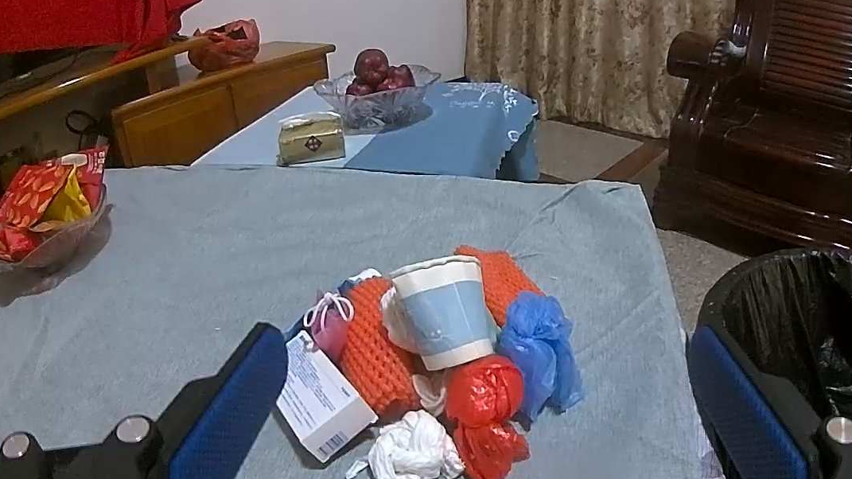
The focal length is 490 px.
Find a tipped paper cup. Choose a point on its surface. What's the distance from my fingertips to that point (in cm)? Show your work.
Where the fingertips would meet: at (489, 323), depth ≈ 13.1 cm
Tipped paper cup: at (442, 313), depth ≈ 32.2 cm
Ahead = object depth - fingertip depth = 32.2 - 13.1 = 19.1 cm
Right of the fingertips ≈ -3.2 cm
Down from the fingertips ≈ 4.4 cm
Total distance = √(ahead² + right² + down²) = √(19.1² + (-3.2)² + 4.4²) = 19.9 cm
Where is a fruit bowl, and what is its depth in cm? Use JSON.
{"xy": [378, 87], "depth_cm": 95.7}
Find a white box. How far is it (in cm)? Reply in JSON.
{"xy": [322, 401], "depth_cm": 30.5}
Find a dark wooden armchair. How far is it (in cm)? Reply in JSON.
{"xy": [795, 102], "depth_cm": 157.3}
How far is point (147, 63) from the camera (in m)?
1.122
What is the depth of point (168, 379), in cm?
35.8
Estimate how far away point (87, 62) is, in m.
1.051
